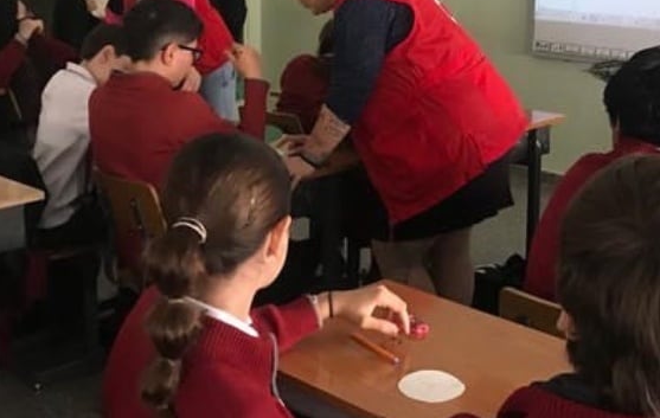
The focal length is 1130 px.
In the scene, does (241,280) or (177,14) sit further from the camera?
(177,14)

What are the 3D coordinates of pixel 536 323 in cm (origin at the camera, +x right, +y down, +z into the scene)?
(38, 21, 209)

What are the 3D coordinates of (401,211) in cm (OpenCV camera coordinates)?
(20, 1, 321)

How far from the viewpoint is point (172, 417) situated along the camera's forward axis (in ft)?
4.56

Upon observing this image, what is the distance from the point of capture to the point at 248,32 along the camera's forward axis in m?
7.39

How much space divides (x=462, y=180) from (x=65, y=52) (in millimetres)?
2669

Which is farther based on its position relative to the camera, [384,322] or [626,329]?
[384,322]

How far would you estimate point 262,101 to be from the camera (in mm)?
3649

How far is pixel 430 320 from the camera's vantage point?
6.69 feet

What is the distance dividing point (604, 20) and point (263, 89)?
7.91 feet

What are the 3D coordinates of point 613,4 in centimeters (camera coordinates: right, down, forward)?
(137, -99, 536)

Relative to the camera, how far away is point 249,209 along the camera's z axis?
1570 mm

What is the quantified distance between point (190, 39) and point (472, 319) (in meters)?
1.48

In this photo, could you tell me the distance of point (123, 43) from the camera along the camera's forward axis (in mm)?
3186

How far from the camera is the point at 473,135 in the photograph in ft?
10.3

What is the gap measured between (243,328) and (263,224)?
0.55ft

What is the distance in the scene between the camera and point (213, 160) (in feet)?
5.16

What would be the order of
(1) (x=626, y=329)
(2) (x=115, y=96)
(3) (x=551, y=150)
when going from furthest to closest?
(3) (x=551, y=150), (2) (x=115, y=96), (1) (x=626, y=329)

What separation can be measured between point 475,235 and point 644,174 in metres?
4.09

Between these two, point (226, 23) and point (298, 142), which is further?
point (226, 23)

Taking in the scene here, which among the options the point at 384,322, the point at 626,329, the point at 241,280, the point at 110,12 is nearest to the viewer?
the point at 626,329

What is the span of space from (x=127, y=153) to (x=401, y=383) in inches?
61.3

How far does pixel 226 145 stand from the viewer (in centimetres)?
160
